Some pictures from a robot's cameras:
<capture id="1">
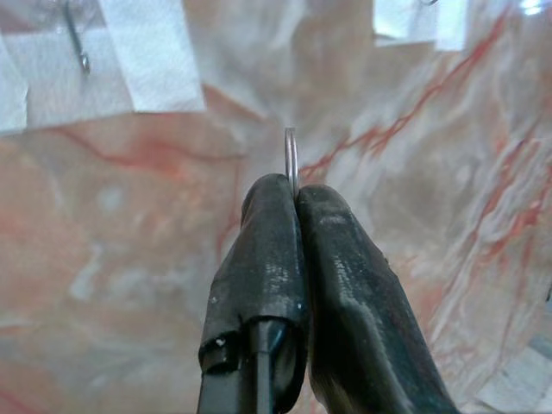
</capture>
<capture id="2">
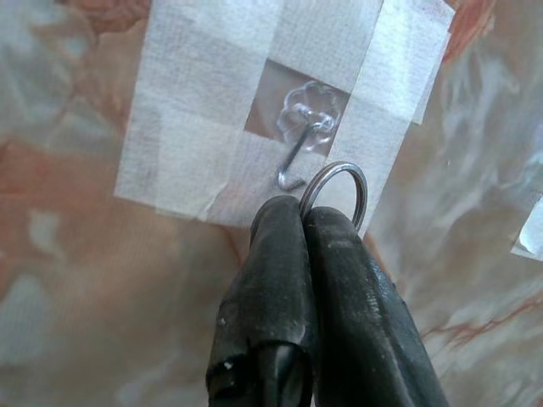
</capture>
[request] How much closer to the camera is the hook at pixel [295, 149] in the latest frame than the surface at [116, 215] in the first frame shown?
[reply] 5.1cm
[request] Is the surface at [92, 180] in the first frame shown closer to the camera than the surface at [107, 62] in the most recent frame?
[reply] No
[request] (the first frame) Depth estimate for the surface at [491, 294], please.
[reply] Around 47.8cm
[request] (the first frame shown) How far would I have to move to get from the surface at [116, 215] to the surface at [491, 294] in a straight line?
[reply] Around 50.3cm
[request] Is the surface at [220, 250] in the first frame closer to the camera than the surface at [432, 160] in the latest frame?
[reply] No
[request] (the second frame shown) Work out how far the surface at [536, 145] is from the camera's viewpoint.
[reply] Around 17.2cm
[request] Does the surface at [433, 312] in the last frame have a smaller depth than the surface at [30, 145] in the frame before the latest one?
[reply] No
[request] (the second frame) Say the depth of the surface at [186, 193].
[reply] Around 10.9cm
